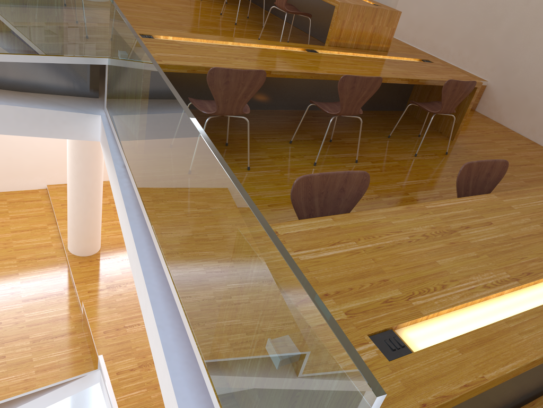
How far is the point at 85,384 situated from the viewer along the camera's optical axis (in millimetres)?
5106

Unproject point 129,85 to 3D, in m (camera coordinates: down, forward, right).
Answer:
(-0.70, 2.78, -0.84)

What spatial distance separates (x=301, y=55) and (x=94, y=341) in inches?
146

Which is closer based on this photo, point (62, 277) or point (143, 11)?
point (143, 11)

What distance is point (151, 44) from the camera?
3099 mm

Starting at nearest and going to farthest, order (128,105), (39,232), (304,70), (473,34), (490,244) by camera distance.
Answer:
(490,244), (128,105), (304,70), (473,34), (39,232)

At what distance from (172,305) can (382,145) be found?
253 centimetres

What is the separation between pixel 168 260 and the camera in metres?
2.19

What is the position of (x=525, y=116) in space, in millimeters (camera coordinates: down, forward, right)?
(-998, 5350, 2886)

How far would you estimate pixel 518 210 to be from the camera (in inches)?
84.8

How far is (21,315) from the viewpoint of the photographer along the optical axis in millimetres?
5455

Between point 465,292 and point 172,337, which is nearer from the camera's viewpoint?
point 465,292

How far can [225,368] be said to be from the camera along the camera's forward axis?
161 cm

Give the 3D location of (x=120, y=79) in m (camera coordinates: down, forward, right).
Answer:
(-0.80, 3.02, -0.97)

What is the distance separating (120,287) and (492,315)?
5350 millimetres

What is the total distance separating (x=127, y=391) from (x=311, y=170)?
302 cm

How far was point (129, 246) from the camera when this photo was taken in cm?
279

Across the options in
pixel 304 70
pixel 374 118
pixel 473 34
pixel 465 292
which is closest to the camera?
pixel 465 292

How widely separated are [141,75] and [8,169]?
5767 mm

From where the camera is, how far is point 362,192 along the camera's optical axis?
197 cm

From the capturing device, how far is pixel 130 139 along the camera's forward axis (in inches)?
111

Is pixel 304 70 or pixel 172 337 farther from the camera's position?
pixel 304 70

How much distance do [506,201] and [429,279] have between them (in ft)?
3.05
